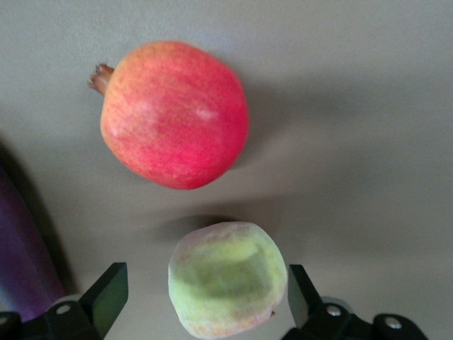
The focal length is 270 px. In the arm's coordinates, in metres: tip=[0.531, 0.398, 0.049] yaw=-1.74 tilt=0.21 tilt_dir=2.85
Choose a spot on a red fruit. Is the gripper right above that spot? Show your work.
Red fruit: at (175, 114)
Spot straight below the gripper: (210, 270)
Gap right in the image ≈ -0.010 m
Gap up in the image ≈ 0.095 m
Image right, in the arm's axes = (cos(yaw), sin(yaw)) = (cos(-1.74), sin(-1.74)) = (-0.168, -0.986)
Image up, in the arm's axes = (-sin(yaw), cos(yaw)) = (0.986, -0.168)
Move = gap right * image right + gap up * image up = -0.010 * (-0.168, -0.986) + 0.095 * (0.986, -0.168) = (0.095, -0.006) m
New position = tip + move = (0.531, 0.398) + (0.095, -0.006) = (0.626, 0.392) m
Length of the move = sqrt(0.095^2 + (-0.006)^2) = 0.095 m
Lined up (within 0.02 m)? 0.095 >= 0.02, so no
